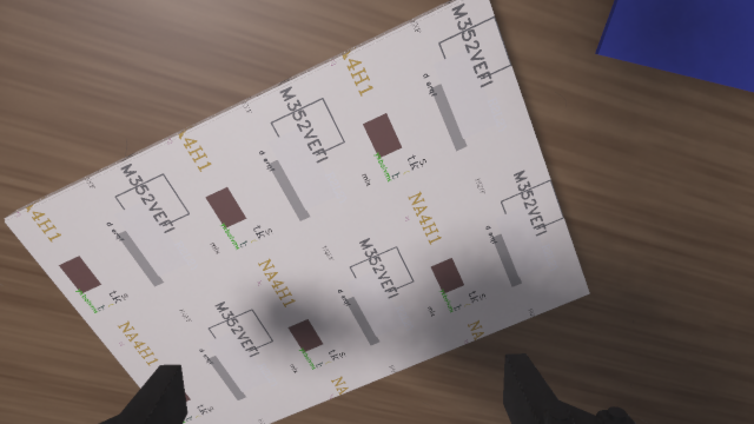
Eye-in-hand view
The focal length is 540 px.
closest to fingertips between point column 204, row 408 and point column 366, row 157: point column 366, row 157
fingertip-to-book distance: 0.086 m
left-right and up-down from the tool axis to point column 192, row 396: left by 0.083 m, down by 0.064 m
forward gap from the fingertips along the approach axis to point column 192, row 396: 0.089 m
